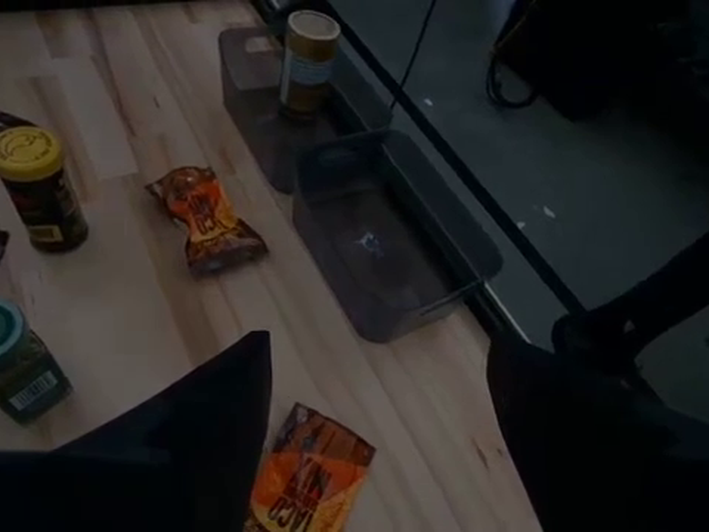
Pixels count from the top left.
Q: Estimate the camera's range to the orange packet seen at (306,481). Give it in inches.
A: 14.2 inches
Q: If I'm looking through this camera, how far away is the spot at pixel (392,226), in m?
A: 0.544 meters
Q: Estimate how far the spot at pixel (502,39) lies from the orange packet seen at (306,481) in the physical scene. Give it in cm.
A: 253.8 centimeters
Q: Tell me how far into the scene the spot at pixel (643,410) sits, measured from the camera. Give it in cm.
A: 7.0 centimeters
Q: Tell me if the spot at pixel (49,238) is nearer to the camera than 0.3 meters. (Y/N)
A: N
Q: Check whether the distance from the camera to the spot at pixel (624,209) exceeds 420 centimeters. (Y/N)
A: N
